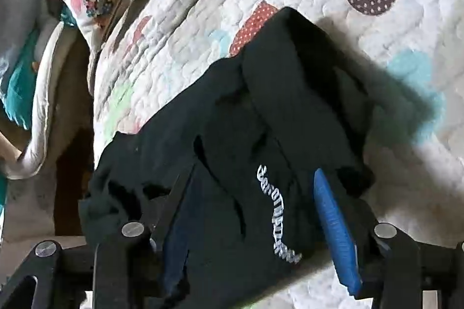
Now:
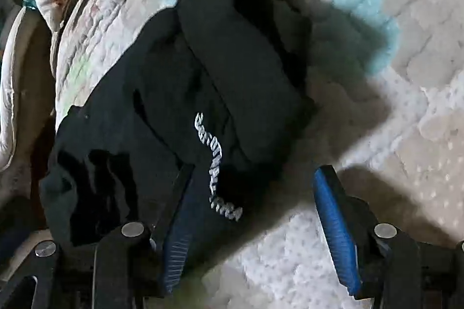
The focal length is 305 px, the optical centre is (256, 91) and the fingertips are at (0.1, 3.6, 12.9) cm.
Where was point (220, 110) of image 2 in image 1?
[284, 167]
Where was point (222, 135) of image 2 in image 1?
[287, 190]
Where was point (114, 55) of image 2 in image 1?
[162, 86]
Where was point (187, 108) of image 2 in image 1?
[250, 160]
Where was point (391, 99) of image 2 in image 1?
[433, 165]
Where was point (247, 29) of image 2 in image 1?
[315, 102]
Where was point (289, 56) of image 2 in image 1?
[353, 133]
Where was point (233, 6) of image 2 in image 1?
[301, 76]
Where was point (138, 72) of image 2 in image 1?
[202, 121]
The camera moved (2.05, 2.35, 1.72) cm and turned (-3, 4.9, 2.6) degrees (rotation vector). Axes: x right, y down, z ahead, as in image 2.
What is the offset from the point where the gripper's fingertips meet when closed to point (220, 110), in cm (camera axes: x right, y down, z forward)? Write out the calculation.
In image 1: (284, 167)
Lens distortion: small
With the camera's turn undone = (284, 167) rotated by (3, -4.9, -2.6) degrees = (261, 149)
Parallax in x = 261 - 220 = 41 px
Pixels from centre = 261 - 256 = 5 px
Depth = (focal length * move right - pixels from centre * move ahead) / parallax = (305 * 2.05 - 5 * 1.72) / 41 = (625.25 - 8.6) / 41 = 616.65 / 41 = 15.0 cm
Right of the camera = (x - centre x) * depth / focal length = (220 - 256) * 15.0 / 305 = -1.8 cm
Down from the camera = (y - centre y) * depth / focal length = (110 - 91) * 15.0 / 305 = 0.9 cm
From the fingertips = (right, down, depth) - fingertips = (-1.8, 0.9, 15.0) - (0.1, 3.6, 12.9) = (-1.9, -2.7, 2.1) cm
If I closed now, would that point be between the fingertips? no
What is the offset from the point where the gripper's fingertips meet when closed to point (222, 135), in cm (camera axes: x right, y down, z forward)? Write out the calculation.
In image 1: (287, 190)
Lens distortion: small
With the camera's turn undone = (287, 190) rotated by (3, -4.9, -2.6) degrees = (265, 171)
Parallax in x = 265 - 222 = 43 px
Pixels from centre = 265 - 256 = 9 px
Depth = (focal length * move right - pixels from centre * move ahead) / parallax = (305 * 2.05 - 9 * 1.72) / 43 = (625.25 - 15.48) / 43 = 609.77 / 43 = 14.2 cm
Right of the camera = (x - centre x) * depth / focal length = (222 - 256) * 14.2 / 305 = -1.6 cm
Down from the camera = (y - centre y) * depth / focal length = (135 - 91) * 14.2 / 305 = 2.0 cm
From the fingertips = (right, down, depth) - fingertips = (-1.6, 2.0, 14.2) - (0.1, 3.6, 12.9) = (-1.7, -1.6, 1.3) cm
If I closed now, would that point be between the fingertips? no
